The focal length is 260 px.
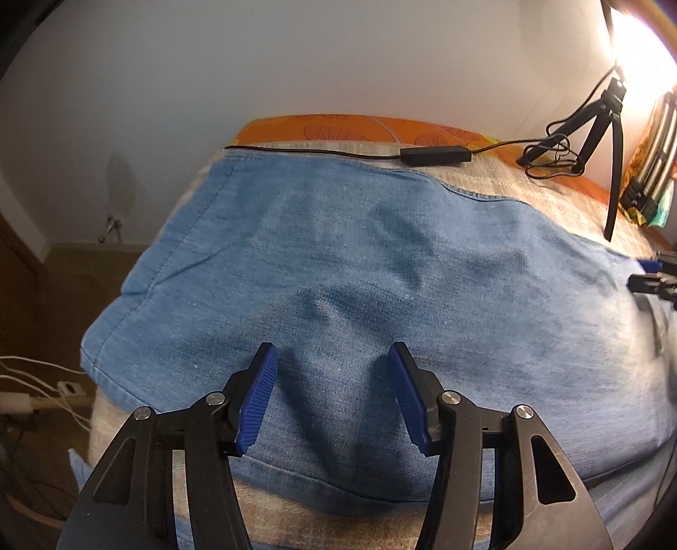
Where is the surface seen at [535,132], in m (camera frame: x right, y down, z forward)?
(0.276, -0.204, 0.233)

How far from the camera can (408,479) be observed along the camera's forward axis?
0.265ft

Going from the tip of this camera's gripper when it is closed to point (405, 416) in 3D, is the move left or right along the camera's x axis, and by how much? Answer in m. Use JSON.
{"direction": "right", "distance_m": 0.026}

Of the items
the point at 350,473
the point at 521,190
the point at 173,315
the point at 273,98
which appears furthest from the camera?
the point at 273,98

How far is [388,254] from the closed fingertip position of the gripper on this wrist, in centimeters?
5.7

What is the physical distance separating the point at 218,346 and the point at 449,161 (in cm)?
23.0

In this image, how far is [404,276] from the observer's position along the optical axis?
0.417 feet

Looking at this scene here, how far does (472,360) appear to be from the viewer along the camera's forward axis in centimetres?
10.3

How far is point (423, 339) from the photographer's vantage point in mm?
110

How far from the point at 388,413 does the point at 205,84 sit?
399 mm

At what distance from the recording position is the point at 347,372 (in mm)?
105

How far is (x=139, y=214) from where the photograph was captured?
474mm

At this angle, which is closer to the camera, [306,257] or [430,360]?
[430,360]

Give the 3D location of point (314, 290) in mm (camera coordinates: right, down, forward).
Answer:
(-10, 5, 125)

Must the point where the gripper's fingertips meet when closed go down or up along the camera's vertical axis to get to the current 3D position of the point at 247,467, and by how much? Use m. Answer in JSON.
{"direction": "down", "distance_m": 0.045}

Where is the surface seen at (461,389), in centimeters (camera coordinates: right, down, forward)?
(5.6, 4.8, 9.8)

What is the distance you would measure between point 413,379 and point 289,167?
18.3 cm

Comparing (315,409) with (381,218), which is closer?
(315,409)

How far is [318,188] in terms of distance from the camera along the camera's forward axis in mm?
175

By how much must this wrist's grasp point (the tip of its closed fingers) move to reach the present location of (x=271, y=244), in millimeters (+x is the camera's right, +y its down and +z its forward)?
(-36, -56, 16)

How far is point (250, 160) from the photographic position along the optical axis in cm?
21.2

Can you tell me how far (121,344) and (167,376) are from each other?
4.4 cm

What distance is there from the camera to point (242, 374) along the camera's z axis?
86 mm

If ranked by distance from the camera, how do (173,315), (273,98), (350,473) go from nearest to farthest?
(350,473), (173,315), (273,98)

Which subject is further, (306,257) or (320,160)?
(320,160)

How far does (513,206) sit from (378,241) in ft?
0.390

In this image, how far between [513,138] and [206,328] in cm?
40.4
